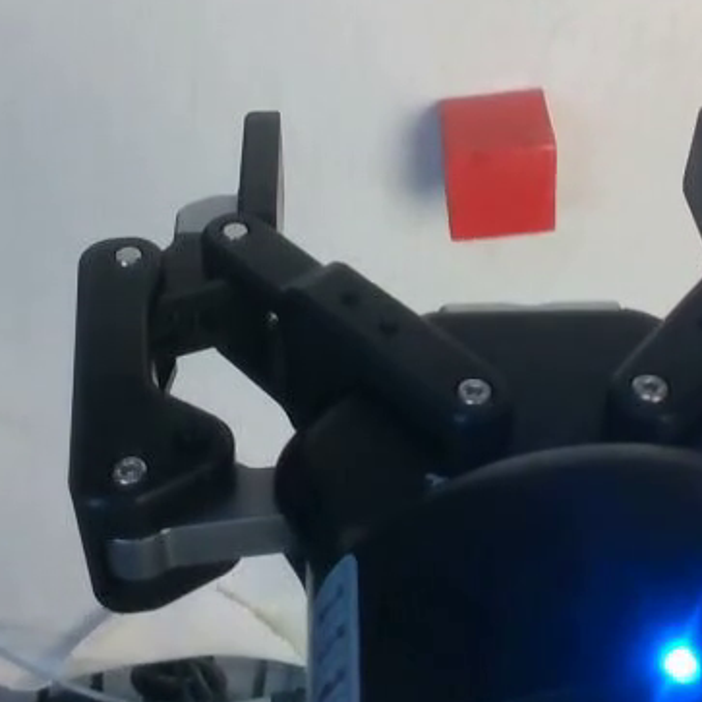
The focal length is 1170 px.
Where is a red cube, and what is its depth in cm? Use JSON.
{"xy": [497, 136], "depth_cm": 53.2}
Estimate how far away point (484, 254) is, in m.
0.624
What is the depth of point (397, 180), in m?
0.593
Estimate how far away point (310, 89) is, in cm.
55.8
